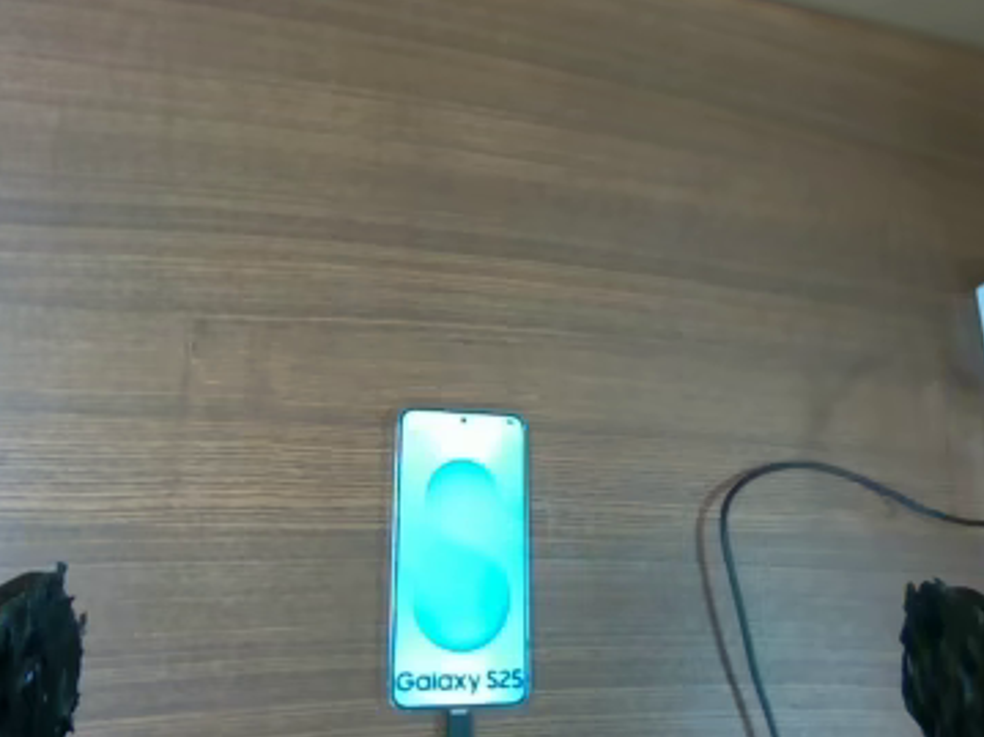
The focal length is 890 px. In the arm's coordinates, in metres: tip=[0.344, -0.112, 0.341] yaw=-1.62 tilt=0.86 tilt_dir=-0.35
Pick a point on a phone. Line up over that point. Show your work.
Phone: at (461, 502)
Going straight down, the gripper lands at: (249, 632)
Error right in the image ≈ 0.099 m
Error up in the image ≈ 0.065 m
Image right, in the arm's axes = (cos(yaw), sin(yaw)) = (cos(-1.62), sin(-1.62)) = (-0.049, -0.999)
Image up, in the arm's axes = (-sin(yaw), cos(yaw)) = (0.999, -0.049)
Move = error right * image right + error up * image up = 0.099 * (-0.049, -0.999) + 0.065 * (0.999, -0.049) = (0.060, -0.102) m
New position = tip + move = (0.344, -0.112) + (0.060, -0.102) = (0.404, -0.214) m
Length of the move = sqrt(0.060^2 + (-0.102)^2) = 0.118 m
Already lined up (within 0.02 m)? 0.118 >= 0.02, so no
